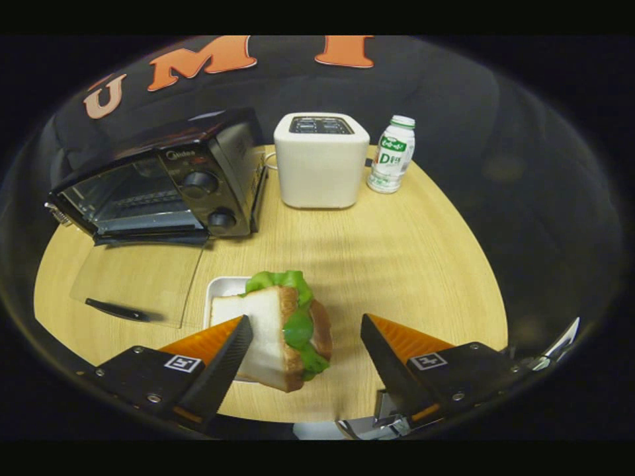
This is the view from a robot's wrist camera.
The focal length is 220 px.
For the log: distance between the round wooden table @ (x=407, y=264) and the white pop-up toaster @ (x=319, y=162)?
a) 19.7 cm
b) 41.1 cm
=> a)
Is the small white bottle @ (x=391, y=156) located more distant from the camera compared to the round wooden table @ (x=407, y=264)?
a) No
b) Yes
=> b)
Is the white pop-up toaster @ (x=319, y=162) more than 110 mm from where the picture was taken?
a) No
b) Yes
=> b)
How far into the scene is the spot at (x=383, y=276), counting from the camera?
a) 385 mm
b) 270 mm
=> b)
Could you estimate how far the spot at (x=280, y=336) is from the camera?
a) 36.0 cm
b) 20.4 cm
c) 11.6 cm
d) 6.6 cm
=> c)
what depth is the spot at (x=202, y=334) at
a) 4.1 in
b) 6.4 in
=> a)
